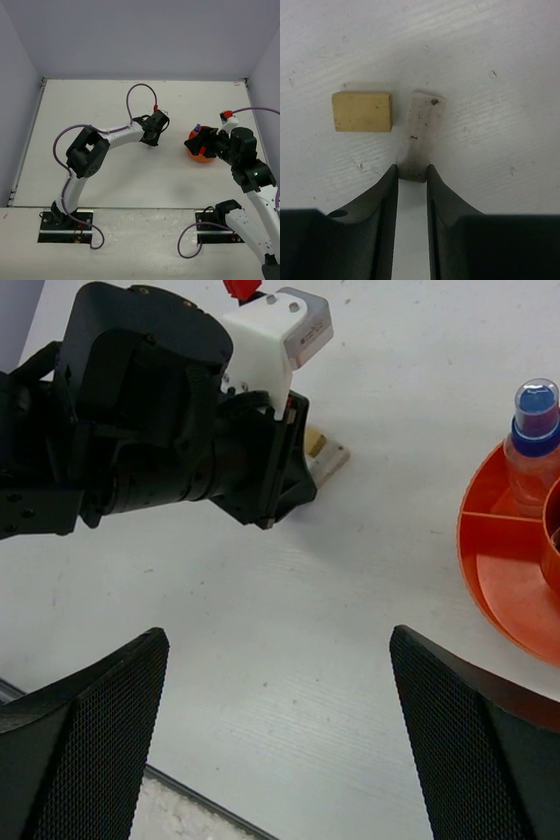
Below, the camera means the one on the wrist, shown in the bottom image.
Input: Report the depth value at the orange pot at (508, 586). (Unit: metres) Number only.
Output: 0.301
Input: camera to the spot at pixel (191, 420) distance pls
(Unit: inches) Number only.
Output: 9.0
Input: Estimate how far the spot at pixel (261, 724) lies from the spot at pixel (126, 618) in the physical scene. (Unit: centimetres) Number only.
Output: 20.0
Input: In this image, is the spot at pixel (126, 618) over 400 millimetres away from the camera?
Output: Yes
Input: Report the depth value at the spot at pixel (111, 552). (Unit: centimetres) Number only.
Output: 53.8
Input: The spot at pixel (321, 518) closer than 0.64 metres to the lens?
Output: Yes
